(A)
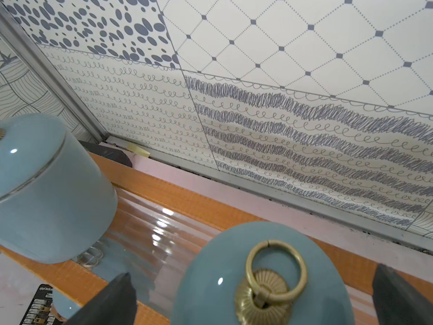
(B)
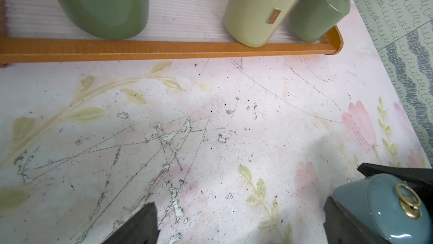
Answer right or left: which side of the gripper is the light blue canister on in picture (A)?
left
